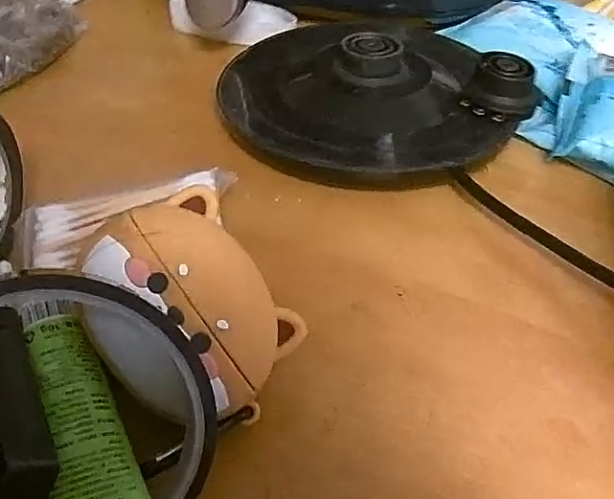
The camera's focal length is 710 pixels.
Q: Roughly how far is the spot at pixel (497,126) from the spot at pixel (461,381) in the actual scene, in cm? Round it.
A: 14 centimeters
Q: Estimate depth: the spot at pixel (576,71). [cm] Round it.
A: 34 centimeters
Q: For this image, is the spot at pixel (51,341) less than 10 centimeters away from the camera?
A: no
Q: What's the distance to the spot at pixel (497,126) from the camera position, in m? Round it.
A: 0.33 meters
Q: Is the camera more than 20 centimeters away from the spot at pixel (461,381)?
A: yes
